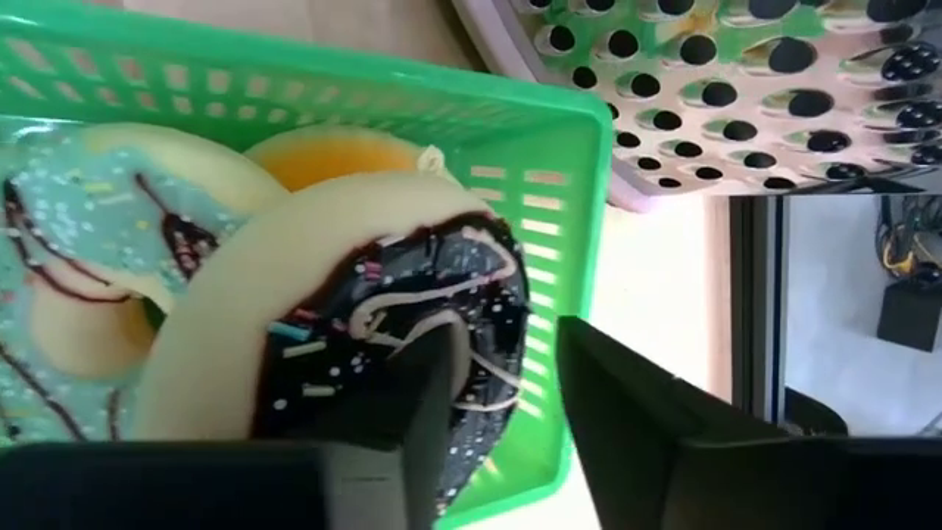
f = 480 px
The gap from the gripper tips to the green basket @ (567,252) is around 4.0 cm.
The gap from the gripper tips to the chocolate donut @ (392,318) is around 3.6 cm.
